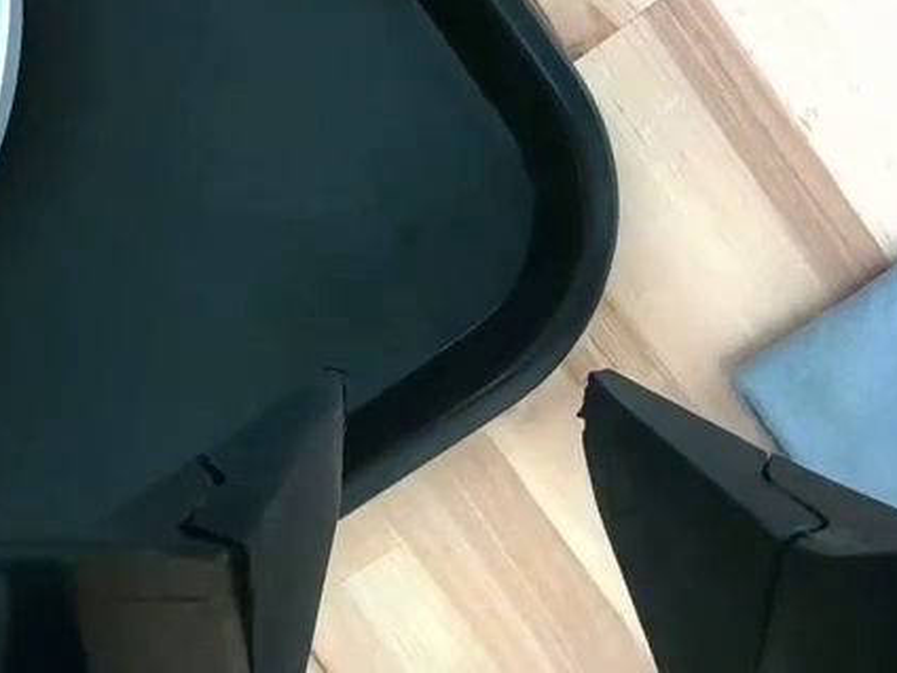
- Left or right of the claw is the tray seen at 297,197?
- left
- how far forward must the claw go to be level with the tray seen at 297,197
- about 119 mm
